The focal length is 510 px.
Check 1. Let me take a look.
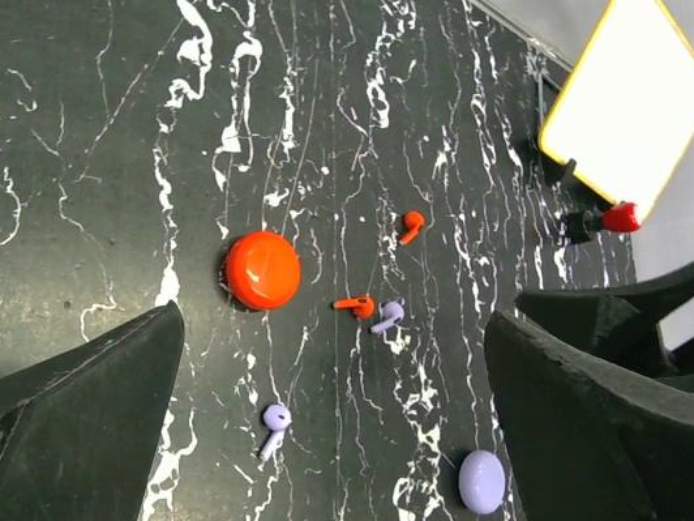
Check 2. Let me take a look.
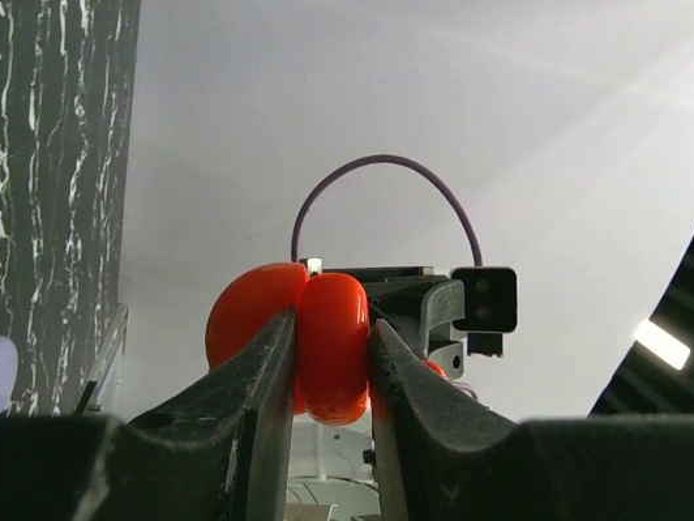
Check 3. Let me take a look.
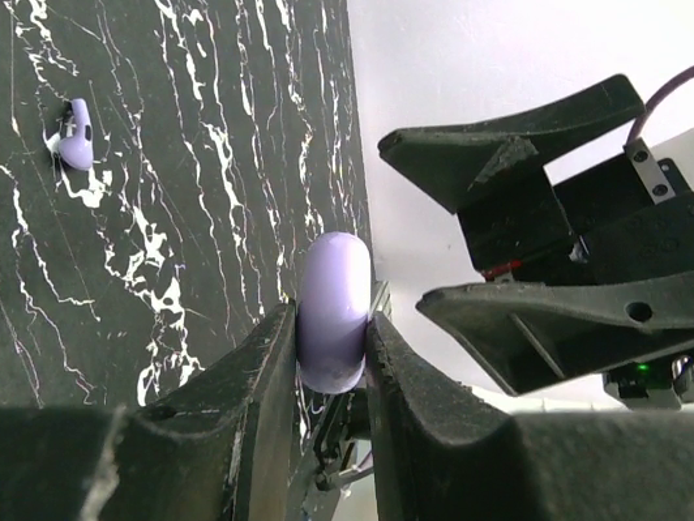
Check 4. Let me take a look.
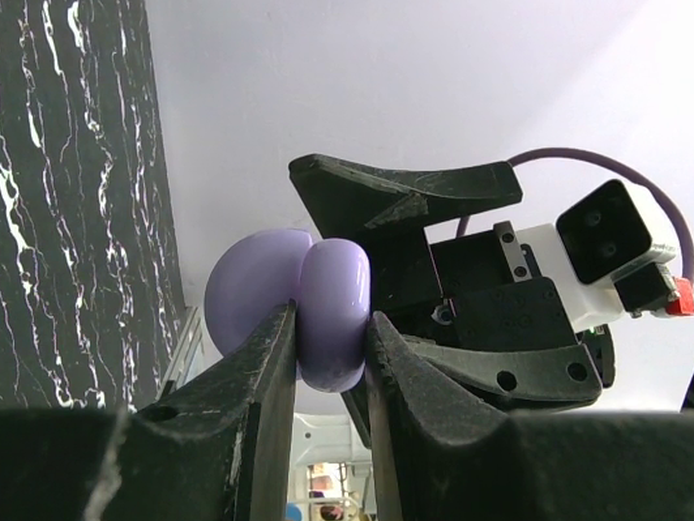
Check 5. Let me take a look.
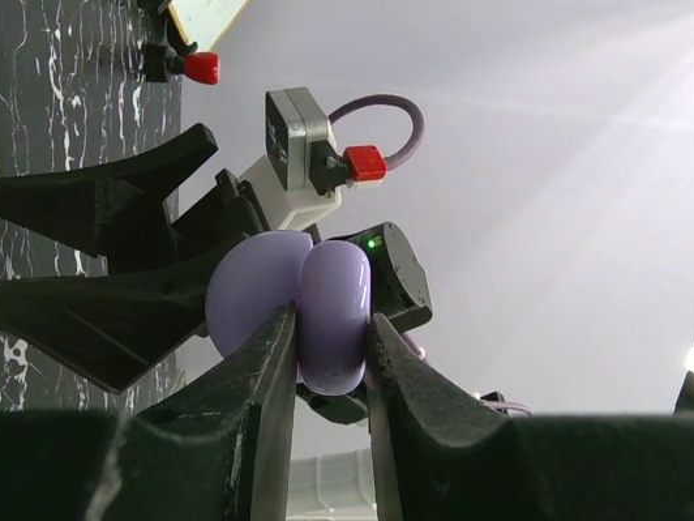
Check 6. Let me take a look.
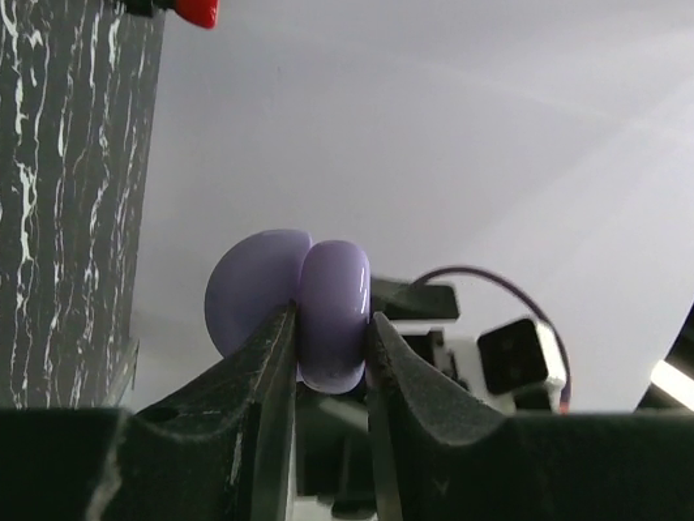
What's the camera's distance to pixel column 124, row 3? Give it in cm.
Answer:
43.3 cm
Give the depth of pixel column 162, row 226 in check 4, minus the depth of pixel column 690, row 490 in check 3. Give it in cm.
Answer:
64.4 cm
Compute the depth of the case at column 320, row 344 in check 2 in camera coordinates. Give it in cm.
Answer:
13.3 cm
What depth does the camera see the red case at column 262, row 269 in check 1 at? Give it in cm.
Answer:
31.0 cm
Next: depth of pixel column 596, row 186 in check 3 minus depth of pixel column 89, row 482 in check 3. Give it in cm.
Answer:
21.8 cm
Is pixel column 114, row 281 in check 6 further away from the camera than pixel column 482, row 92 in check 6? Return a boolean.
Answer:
false
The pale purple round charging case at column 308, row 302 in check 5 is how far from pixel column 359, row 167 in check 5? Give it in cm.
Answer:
12.2 cm
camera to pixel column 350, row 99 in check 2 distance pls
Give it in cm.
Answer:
72.4 cm
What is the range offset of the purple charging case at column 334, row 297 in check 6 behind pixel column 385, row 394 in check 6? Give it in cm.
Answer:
4.8 cm
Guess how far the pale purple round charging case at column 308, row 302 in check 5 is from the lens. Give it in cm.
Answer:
13.7 cm
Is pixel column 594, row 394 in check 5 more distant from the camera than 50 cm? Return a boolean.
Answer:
true
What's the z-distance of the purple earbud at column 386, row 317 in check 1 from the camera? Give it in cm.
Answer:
39.8 cm
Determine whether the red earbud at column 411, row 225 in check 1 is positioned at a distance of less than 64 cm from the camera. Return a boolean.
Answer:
true
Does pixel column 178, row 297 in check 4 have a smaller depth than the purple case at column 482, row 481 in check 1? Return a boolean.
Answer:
false
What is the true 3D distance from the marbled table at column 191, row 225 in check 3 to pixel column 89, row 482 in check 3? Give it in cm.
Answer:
30.1 cm
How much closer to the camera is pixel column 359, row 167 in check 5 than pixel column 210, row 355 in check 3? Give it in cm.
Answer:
9.8 cm
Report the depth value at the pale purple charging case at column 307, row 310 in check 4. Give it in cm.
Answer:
13.6 cm
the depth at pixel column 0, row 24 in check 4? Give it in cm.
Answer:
31.3 cm
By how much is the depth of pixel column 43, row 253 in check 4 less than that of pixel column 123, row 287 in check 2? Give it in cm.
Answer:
42.0 cm
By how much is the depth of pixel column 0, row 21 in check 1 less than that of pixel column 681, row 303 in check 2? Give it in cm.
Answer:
185.7 cm
